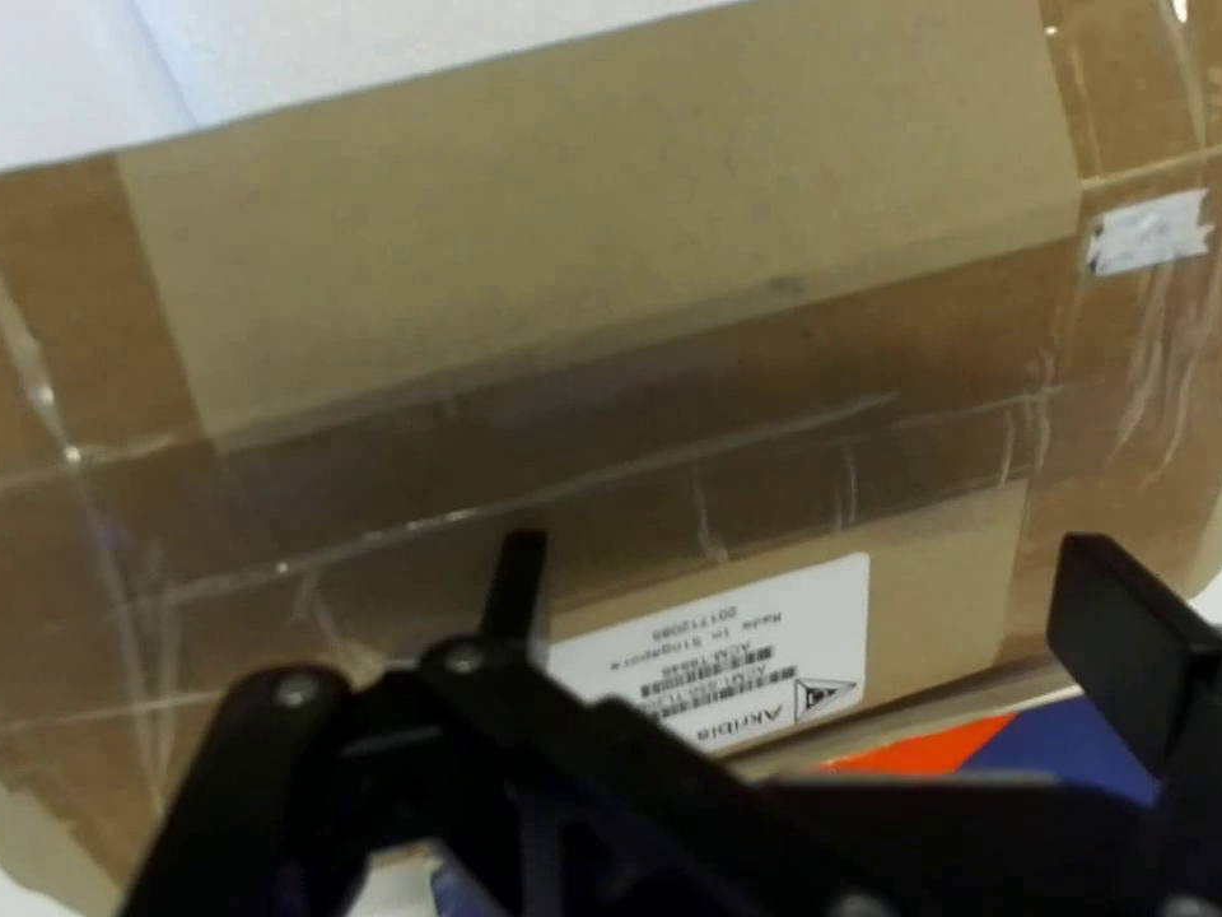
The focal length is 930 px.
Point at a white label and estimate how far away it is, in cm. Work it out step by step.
Pixel: (1151, 233)
Opposite edges: (1091, 246), (1199, 221)
Span in the image = √((1199 − 1091)² + (246 − 221)²) = 111 px
Physical span ≈ 1.8 cm
Distance = focal length × physical span ÷ span in the image = 930 × 1.8 ÷ 111 = 15.1 cm
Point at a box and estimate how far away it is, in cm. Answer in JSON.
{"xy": [765, 288], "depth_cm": 13.9}
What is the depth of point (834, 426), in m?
0.154
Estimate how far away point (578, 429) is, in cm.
14.5
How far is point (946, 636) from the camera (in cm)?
19.3
